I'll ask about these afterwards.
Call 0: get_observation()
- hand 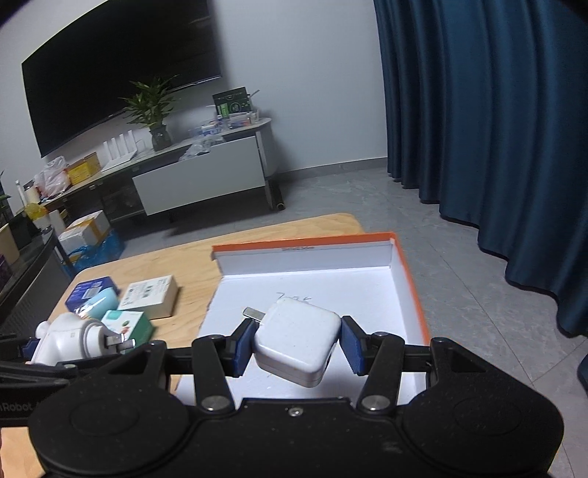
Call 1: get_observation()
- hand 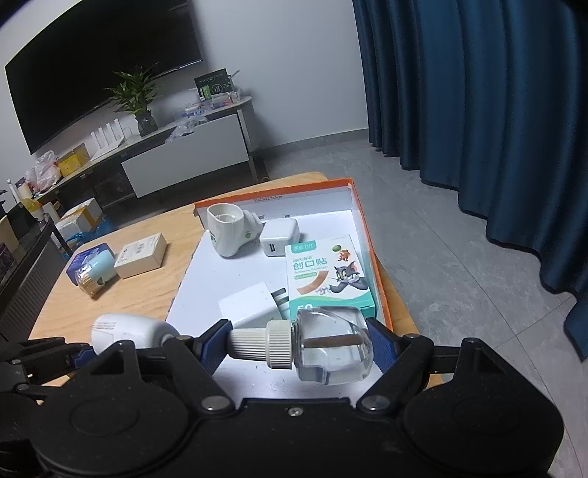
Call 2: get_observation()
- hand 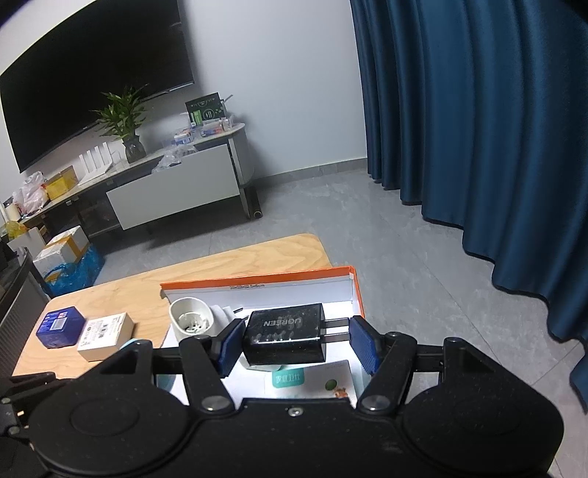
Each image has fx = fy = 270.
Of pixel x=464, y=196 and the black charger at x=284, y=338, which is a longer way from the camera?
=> Pixel x=464, y=196 is further.
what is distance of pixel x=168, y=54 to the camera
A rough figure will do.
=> 99 cm from the camera.
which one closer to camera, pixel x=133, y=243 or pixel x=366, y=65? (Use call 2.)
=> Pixel x=366, y=65, I think.
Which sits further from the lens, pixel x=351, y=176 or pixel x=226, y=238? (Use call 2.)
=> Pixel x=351, y=176 is further away.
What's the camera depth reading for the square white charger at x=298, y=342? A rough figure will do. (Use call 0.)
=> Depth: 12 cm.
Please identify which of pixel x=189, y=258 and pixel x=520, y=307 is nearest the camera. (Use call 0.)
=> I'd say pixel x=189, y=258.
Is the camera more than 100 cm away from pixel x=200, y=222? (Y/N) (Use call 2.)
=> Y.
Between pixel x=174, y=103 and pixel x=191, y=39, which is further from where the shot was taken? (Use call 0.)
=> It would be pixel x=174, y=103.
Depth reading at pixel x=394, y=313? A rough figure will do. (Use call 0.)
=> Depth: 27 cm.
